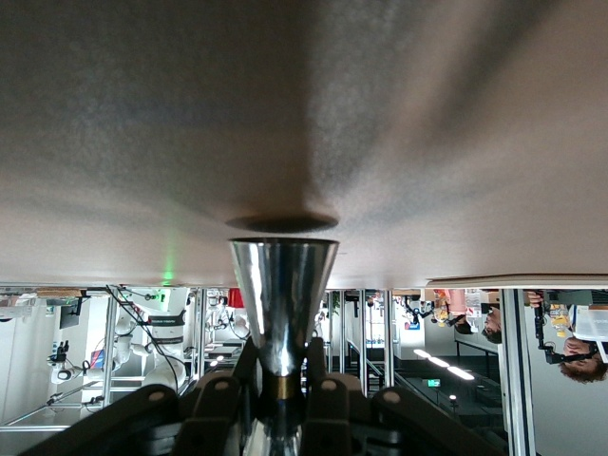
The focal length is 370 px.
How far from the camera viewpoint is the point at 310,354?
0.141m

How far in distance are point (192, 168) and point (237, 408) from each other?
7.1 centimetres

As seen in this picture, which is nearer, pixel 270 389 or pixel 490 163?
pixel 490 163

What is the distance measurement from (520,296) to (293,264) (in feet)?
2.966

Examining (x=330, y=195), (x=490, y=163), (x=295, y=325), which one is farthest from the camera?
(x=295, y=325)

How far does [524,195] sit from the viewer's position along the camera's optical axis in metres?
0.095

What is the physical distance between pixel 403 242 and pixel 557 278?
0.377 meters

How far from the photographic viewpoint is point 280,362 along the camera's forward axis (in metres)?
0.128

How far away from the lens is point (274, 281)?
118 mm

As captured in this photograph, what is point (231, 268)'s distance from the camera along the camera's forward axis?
38.5cm

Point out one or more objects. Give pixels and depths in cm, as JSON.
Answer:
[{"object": "metal cup", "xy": [282, 300], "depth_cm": 12.0}]

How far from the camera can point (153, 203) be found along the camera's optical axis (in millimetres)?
104

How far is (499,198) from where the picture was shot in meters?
0.098

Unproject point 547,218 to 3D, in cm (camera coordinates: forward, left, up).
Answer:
(12.3, -8.1, 0.5)

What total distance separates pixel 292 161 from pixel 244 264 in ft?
0.189

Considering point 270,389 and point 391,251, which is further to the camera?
point 391,251

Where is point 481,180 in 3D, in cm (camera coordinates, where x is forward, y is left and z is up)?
(8.2, -3.9, 1.2)

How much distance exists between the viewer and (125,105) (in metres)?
0.052
